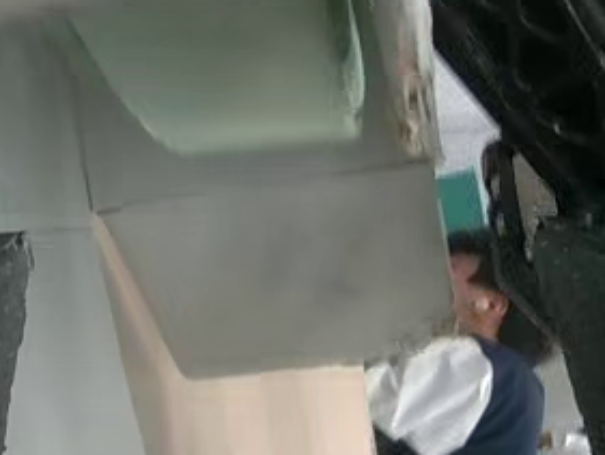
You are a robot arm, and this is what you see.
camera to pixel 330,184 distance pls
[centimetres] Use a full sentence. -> Along the camera's viewing axis, pixel 330,184 is 20 centimetres out.
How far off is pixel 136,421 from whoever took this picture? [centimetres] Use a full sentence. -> Pixel 136,421 has a depth from the camera of 21 centimetres.
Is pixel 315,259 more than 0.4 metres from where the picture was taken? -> No
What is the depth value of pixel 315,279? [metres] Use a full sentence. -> The estimated depth of pixel 315,279 from the camera is 0.22 metres.
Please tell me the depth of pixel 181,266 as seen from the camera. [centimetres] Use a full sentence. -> Pixel 181,266 appears at a camera distance of 22 centimetres.
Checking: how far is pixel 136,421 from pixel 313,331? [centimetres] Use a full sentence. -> The straight-line distance between pixel 136,421 and pixel 313,331 is 5 centimetres.
